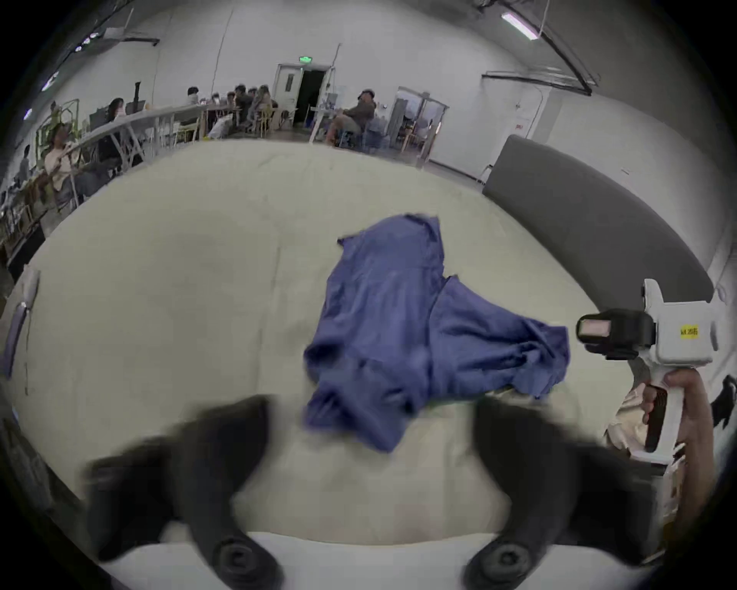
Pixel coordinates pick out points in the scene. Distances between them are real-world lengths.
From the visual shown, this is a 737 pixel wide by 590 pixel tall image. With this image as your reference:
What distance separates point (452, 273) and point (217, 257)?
0.385m

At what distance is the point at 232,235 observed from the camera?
11.71 inches

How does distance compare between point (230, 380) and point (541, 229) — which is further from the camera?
point (541, 229)

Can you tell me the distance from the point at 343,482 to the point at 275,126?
7.058 meters

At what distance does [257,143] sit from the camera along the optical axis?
0.839 meters

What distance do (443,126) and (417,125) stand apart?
2.780ft

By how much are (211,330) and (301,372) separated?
10.7 cm

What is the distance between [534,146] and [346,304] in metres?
1.454

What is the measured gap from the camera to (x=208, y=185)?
40.4cm

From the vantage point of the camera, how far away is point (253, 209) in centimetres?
36.5

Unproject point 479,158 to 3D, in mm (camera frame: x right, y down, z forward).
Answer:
(3977, -4912, 6204)

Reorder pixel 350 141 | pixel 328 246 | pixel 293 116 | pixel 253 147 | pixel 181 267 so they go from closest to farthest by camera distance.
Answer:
pixel 181 267, pixel 328 246, pixel 253 147, pixel 350 141, pixel 293 116

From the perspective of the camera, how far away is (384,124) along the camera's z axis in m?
5.073

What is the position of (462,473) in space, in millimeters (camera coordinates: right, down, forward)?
(88, 167, 148)

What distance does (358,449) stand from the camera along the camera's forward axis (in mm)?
153

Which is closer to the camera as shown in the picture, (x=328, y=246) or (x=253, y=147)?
(x=328, y=246)

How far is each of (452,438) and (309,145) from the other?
1.320m

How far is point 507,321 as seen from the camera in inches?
9.56

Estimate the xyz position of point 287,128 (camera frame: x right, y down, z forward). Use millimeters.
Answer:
(-2302, -4761, 4749)

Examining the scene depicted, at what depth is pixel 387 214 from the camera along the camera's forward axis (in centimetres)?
48.8

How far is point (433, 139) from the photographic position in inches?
225.64

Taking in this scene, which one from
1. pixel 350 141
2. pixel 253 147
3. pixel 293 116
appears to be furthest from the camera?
pixel 293 116

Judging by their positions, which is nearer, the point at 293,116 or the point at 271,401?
the point at 271,401
